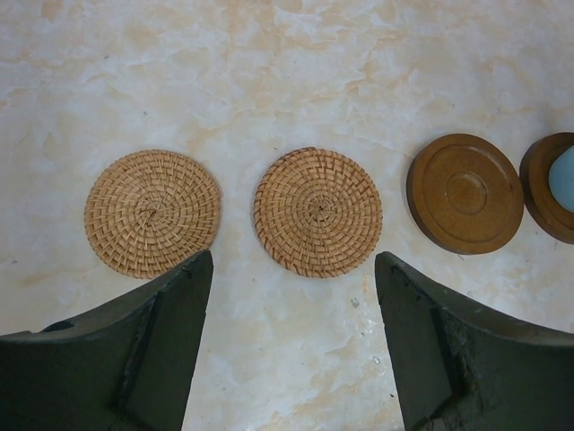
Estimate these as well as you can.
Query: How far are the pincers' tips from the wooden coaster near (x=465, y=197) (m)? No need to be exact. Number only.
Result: 0.22
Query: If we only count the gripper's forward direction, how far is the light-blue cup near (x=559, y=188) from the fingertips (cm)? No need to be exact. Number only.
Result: 14
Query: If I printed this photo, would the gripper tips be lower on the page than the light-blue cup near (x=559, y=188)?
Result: yes
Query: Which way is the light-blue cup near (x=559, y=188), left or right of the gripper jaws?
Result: right
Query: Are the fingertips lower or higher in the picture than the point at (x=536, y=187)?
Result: lower
